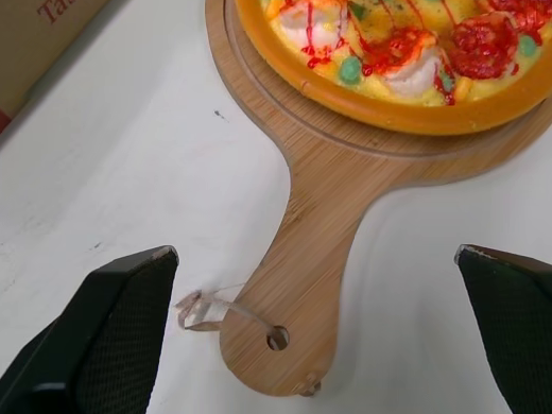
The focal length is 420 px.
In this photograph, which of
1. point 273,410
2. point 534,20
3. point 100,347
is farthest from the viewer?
point 534,20

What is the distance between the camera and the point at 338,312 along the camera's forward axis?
15.9 centimetres

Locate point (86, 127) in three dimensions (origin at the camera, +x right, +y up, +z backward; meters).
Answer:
(-0.086, 0.036, -0.192)

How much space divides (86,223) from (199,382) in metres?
0.081

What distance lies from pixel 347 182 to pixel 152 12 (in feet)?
0.443

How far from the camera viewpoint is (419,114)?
16.4cm

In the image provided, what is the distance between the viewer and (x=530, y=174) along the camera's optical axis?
19.1 cm

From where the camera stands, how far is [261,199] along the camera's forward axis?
182mm

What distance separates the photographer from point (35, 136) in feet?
0.620

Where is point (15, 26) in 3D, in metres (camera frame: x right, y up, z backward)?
(-0.105, 0.073, -0.171)

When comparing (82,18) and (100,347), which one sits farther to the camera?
(82,18)

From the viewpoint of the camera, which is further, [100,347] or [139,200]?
[139,200]

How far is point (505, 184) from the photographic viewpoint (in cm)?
18.9

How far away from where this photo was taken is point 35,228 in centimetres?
17.4

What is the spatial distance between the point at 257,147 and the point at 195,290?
0.069 metres

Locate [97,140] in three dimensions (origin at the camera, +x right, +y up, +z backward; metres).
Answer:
(-0.081, 0.030, -0.190)

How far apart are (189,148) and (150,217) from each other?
0.119 ft

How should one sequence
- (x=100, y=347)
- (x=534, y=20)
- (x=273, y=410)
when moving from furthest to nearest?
(x=534, y=20) → (x=273, y=410) → (x=100, y=347)

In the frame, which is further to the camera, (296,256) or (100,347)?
(296,256)

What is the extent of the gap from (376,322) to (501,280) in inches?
3.31

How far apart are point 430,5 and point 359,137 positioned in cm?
7.0

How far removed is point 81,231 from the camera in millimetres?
175

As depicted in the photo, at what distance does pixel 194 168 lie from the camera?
0.187 meters
